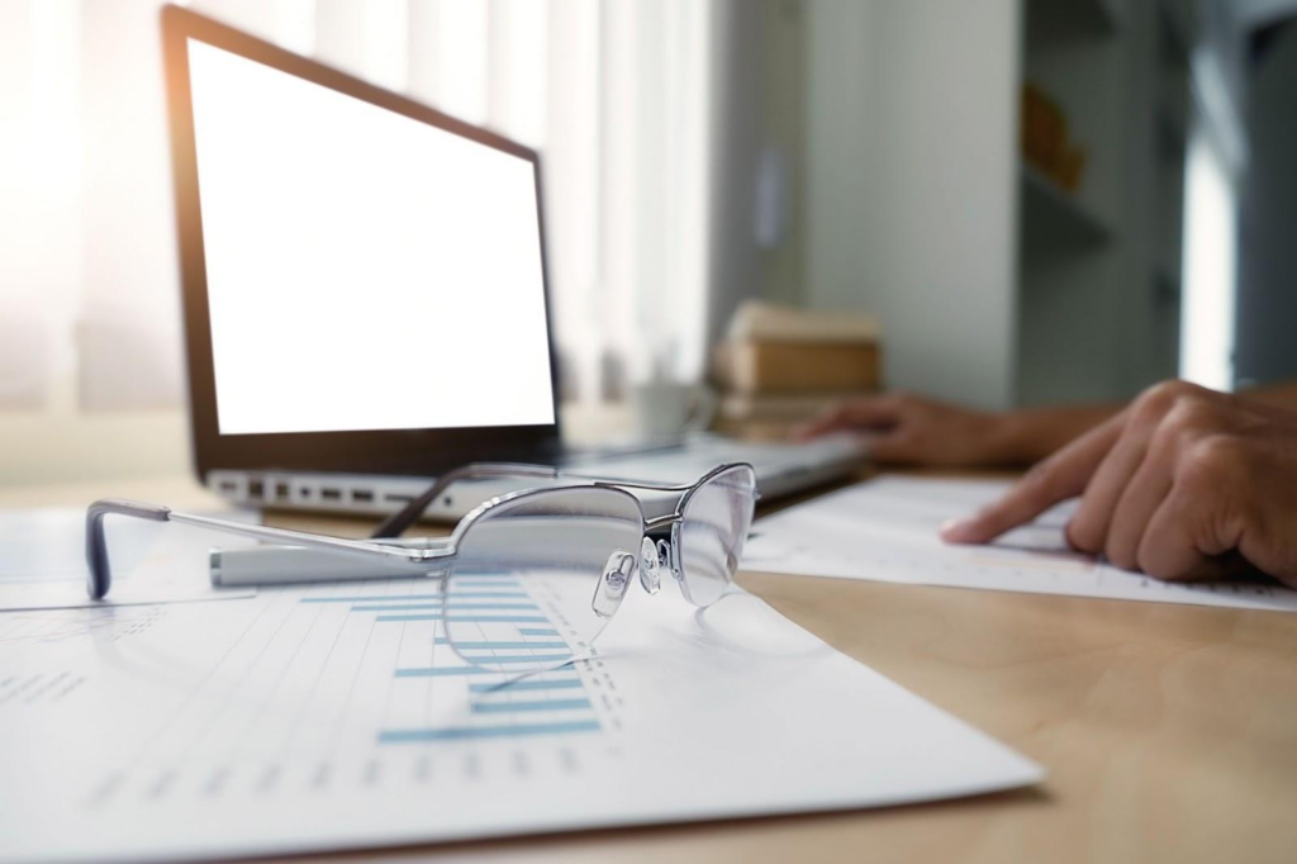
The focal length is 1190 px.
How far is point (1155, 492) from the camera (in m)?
0.31
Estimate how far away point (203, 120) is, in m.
0.34
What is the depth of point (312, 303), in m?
0.36
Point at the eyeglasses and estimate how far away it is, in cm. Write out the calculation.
Location: (522, 556)
Edge pixels: (91, 561), (740, 551)
Size in pixels = √((740 - 91)² + (561 - 551)²) = 649 px
True size ≈ 13.6 cm
Distance = focal length · true size / size in pixels = 1190 · 13.6 / 649 = 24.9 cm
